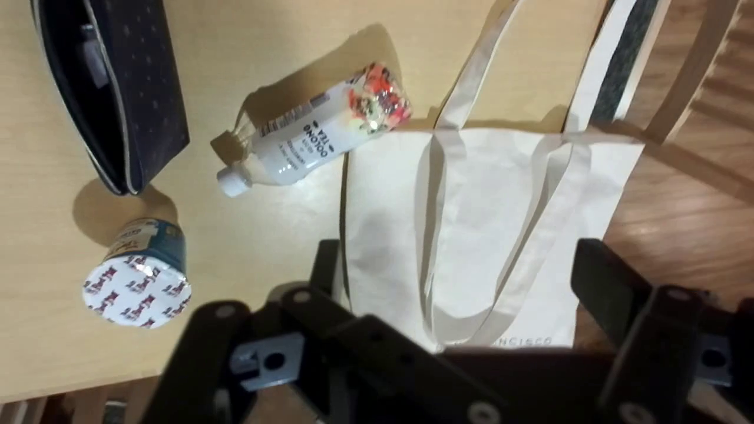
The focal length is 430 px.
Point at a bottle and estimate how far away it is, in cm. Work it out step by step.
Location: (362, 108)
Opposite edges: (217, 178), (401, 90)
Span in the image = √((401 - 217)² + (178 - 90)²) = 204 px
True span ≈ 20.5 cm
Depth = focal length × true span / span in the image = 430 × 20.5 / 204 = 43.2 cm
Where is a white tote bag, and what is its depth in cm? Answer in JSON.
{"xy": [475, 202], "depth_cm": 55.9}
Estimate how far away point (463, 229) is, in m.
0.57
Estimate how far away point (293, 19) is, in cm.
41.1
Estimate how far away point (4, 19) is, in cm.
36.1
